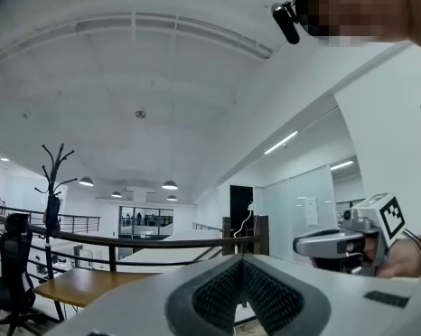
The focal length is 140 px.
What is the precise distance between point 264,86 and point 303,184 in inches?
102.80

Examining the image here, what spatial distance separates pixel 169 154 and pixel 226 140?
2.87 m

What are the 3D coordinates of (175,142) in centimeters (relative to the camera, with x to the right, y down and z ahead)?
(-112.5, -83.6, 448.7)

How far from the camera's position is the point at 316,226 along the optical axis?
231.9cm

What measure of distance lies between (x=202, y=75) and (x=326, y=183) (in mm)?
3415

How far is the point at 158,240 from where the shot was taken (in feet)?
4.06

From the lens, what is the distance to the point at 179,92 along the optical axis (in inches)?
110.11

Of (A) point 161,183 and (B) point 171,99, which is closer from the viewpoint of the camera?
(B) point 171,99

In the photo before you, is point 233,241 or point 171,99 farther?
point 171,99

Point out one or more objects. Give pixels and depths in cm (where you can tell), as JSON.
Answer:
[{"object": "railing", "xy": [125, 244], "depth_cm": 113.1}, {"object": "coat stand", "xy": [50, 189]}]

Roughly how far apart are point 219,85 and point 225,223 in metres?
2.92

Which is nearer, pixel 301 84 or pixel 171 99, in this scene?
pixel 301 84

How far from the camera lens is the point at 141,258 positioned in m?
2.27

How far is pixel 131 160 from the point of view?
550.8 cm

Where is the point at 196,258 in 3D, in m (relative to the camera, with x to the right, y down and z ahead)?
(-0.357, 1.849, 2.467)

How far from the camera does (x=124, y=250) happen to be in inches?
254.51

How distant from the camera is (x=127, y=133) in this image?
3998mm

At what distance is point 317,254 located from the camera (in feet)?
0.45
